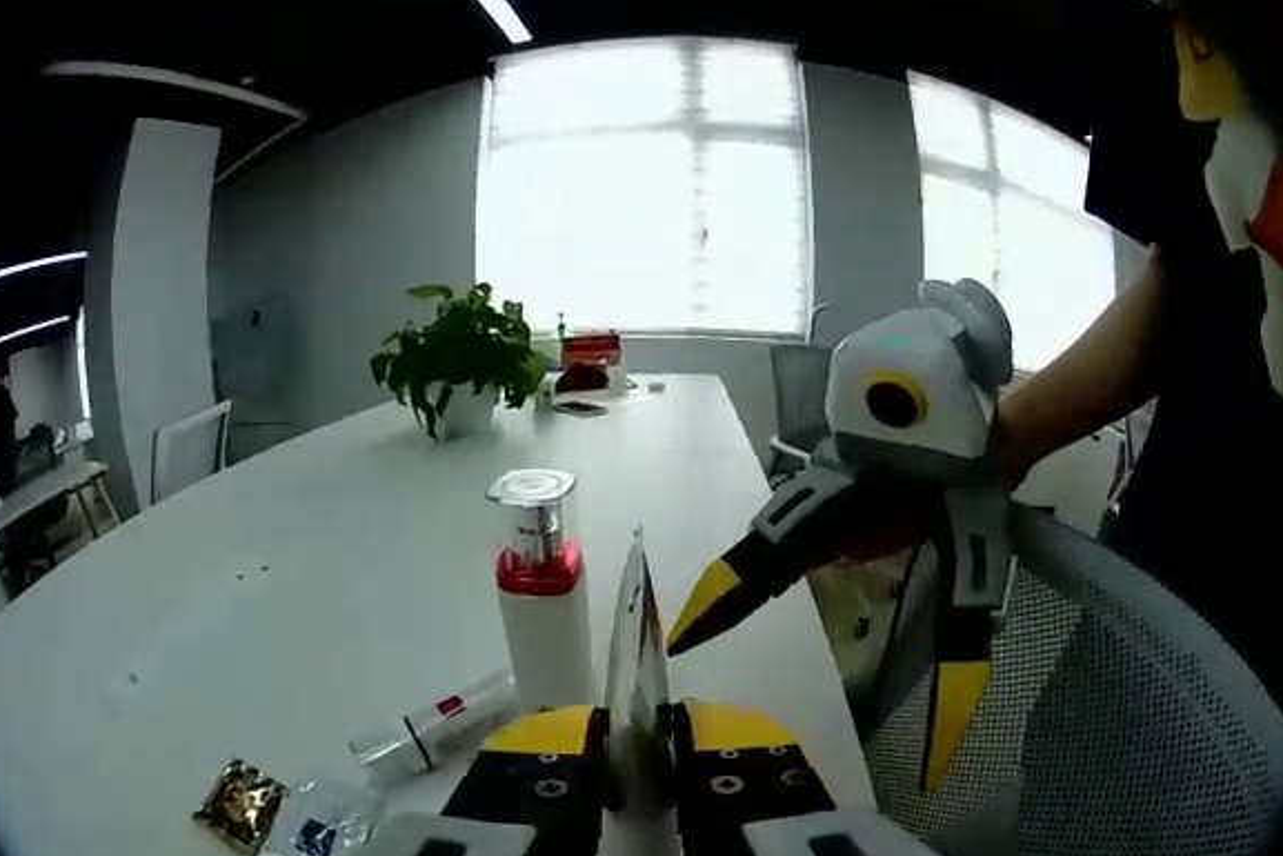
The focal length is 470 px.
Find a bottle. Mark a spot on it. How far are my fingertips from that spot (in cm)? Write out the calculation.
Where the fingertips would meet: at (629, 671), depth ≈ 12.4 cm
Bottle: at (541, 559), depth ≈ 20.9 cm
Forward = object depth − fingertip depth = 20.9 − 12.4 = 8.5 cm
Right of the fingertips ≈ -4.1 cm
Down from the fingertips ≈ -1.9 cm
Straight-line distance = √(forward² + right² + down²) = √(8.5² + (-4.1)² + (-1.9)²) = 9.6 cm
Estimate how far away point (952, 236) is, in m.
1.951
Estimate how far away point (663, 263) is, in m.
2.266
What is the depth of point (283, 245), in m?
2.183
